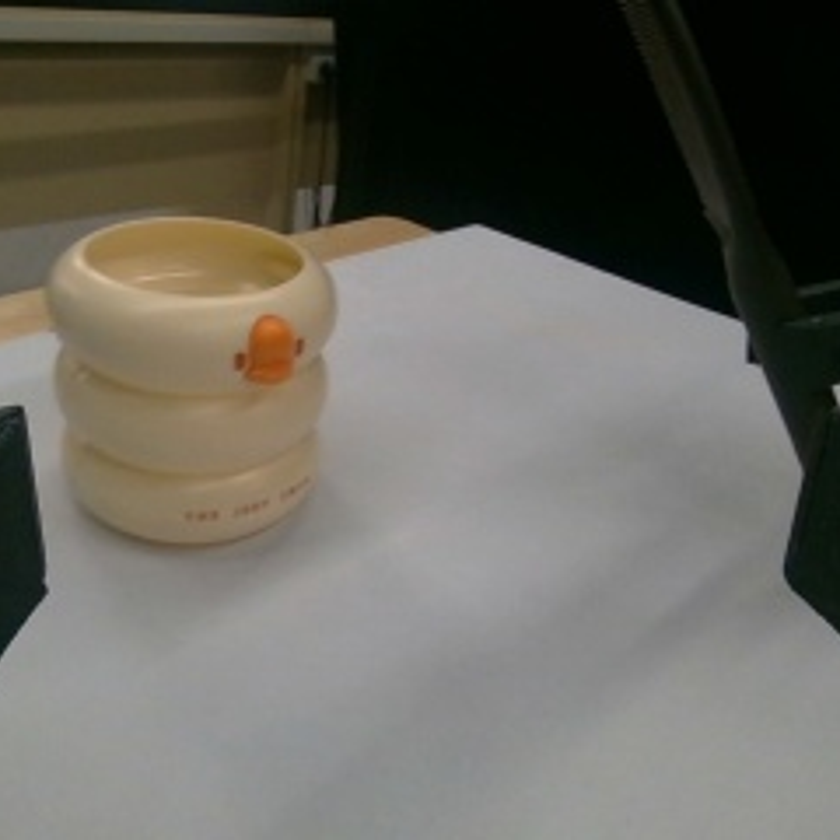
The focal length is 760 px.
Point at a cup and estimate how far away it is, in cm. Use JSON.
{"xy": [232, 411], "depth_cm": 25.7}
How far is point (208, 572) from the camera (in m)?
0.280
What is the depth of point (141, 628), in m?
0.255
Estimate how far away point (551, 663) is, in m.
0.260
